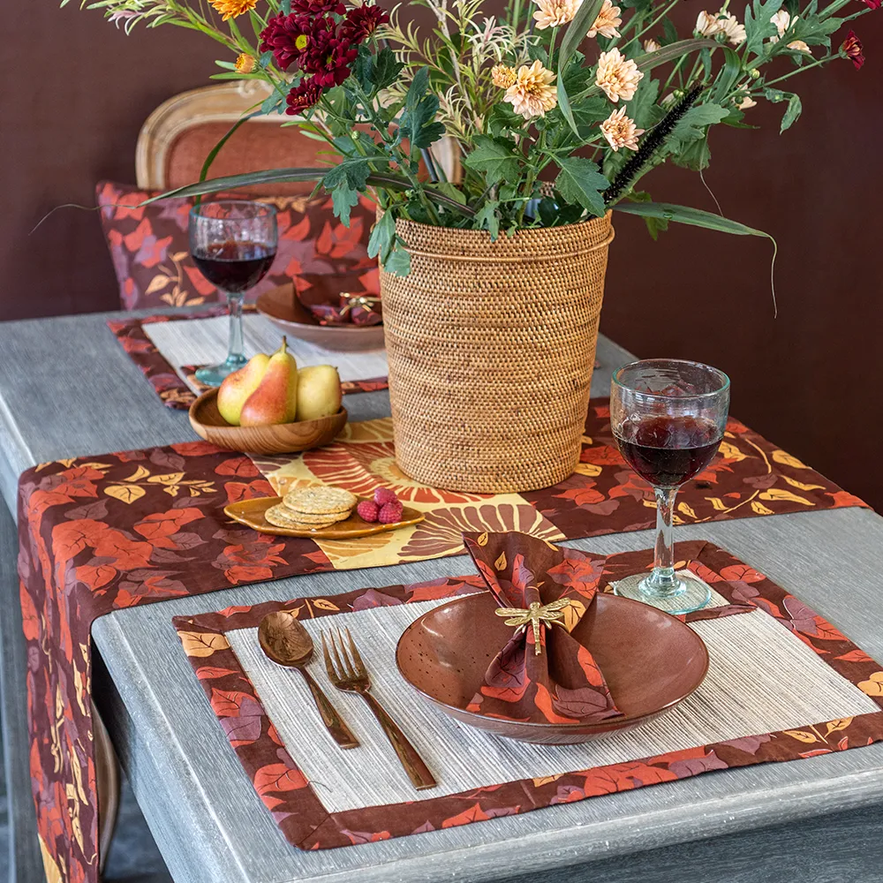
Query: How far does the wine glass @ (667, 456) extend at its longest in meters?
Result: 0.17 m
Query: Give your best guess for how wide the rattan basket vase is. Report lengths in meters.
Result: 0.21 m
Query: Distance, the brown ceramic bowl @ (610, 637) to the placemat @ (207, 346) in meters?
Result: 0.73 m
Query: Using depth, how far is the wine glass @ (667, 456) from the rattan basket vase @ (494, 353) in meters?
Result: 0.22 m
Query: Quick check: how far is the printed cushion @ (178, 274) from the small wooden dish @ (330, 532) in meters?
Result: 0.98 m
